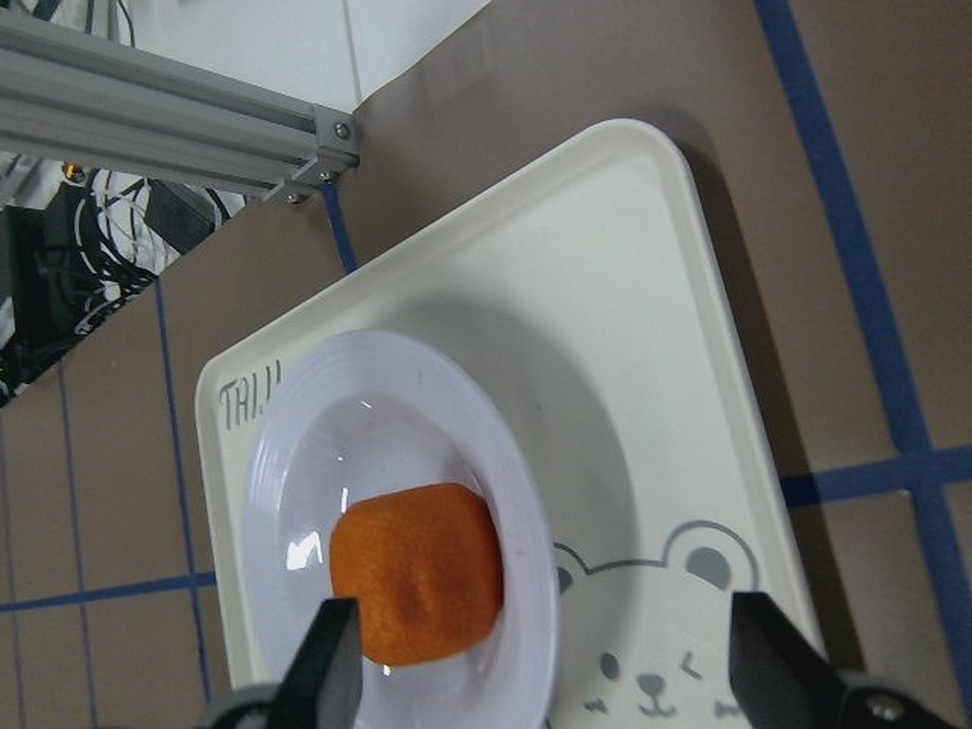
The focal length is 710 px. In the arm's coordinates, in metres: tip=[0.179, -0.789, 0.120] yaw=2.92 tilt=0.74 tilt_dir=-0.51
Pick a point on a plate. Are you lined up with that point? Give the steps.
Plate: at (296, 454)
Where the gripper would land, going straight down: (742, 545)
Error right in the image ≈ -0.234 m
Error up in the image ≈ 0.030 m
Image right, in the arm's axes = (cos(yaw), sin(yaw)) = (cos(2.92), sin(2.92)) = (-0.976, 0.220)
Image up, in the arm's axes = (-sin(yaw), cos(yaw)) = (-0.220, -0.976)
Move = error right × image right + error up × image up = -0.234 × (-0.976, 0.220) + 0.030 × (-0.220, -0.976) = (0.222, -0.081) m
Target = tip + move = (0.179, -0.789) + (0.222, -0.081) = (0.401, -0.870) m
Distance to move = √(0.222² + (-0.081)²) = 0.236 m
Lined up (within 0.02 m)? 0.236 ≥ 0.02, so no
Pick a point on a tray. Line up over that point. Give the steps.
Tray: at (655, 304)
Where the gripper would land, going straight down: (742, 545)
Error right in the image ≈ -0.027 m
Error up in the image ≈ 0.088 m
Image right, in the arm's axes = (cos(yaw), sin(yaw)) = (cos(2.92), sin(2.92)) = (-0.976, 0.220)
Image up, in the arm's axes = (-sin(yaw), cos(yaw)) = (-0.220, -0.976)
Move = error right × image right + error up × image up = -0.027 × (-0.976, 0.220) + 0.088 × (-0.220, -0.976) = (0.007, -0.092) m
Target = tip + move = (0.179, -0.789) + (0.007, -0.092) = (0.186, -0.881) m
Distance to move = √(0.007² + (-0.092)²) = 0.092 m
Lined up to begin with (within 0.02 m)? 0.092 ≥ 0.02, so no
